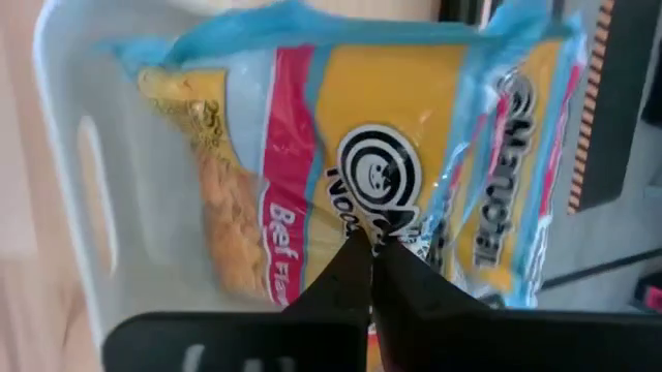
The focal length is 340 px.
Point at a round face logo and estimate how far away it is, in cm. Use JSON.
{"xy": [378, 158], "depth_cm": 9.4}
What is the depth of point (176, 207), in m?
0.183
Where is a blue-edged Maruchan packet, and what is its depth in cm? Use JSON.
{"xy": [492, 253], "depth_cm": 16.0}
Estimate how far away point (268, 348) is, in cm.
3.5
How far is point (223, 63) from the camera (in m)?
0.105
